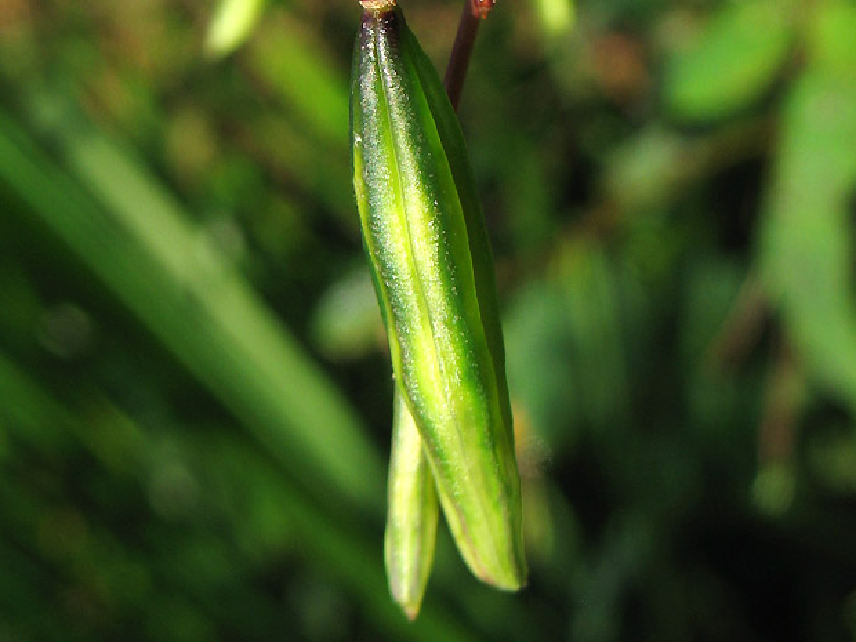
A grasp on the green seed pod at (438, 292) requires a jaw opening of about 0.5 cm.
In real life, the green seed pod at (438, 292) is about 2.4 cm long.
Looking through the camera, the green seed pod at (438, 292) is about 7.5 cm away.
